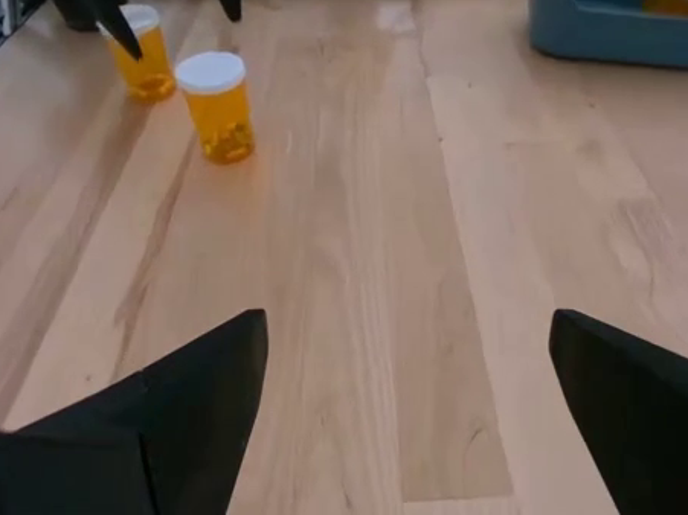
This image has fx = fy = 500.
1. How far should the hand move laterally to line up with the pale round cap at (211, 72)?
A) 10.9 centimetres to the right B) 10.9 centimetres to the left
B)
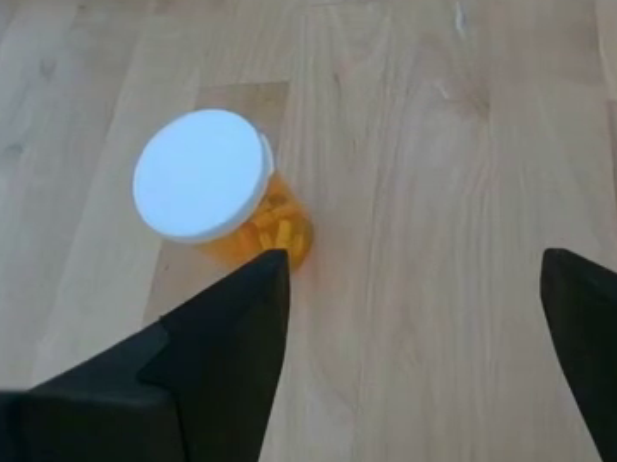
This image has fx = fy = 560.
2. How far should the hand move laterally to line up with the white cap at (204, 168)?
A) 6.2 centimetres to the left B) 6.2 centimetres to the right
A)
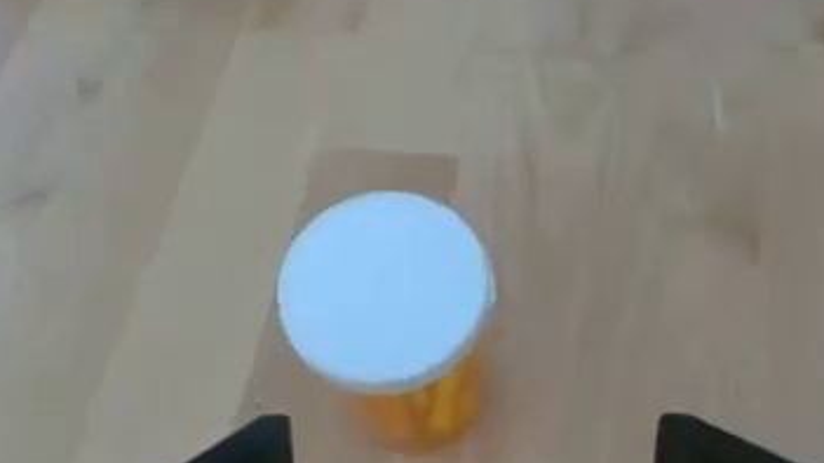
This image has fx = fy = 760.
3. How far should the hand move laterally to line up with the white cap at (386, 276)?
1.5 centimetres to the left
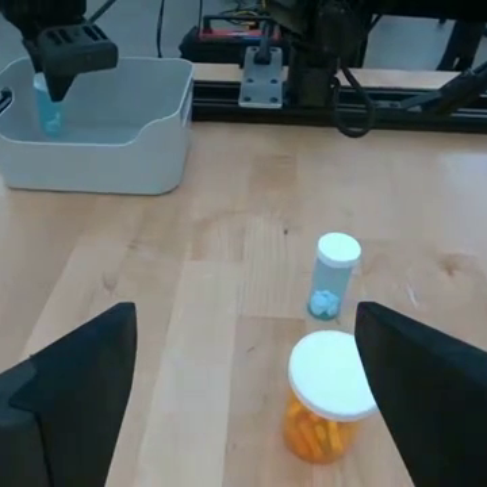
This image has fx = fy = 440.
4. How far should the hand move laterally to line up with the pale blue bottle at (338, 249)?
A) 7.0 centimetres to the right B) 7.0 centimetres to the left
A)
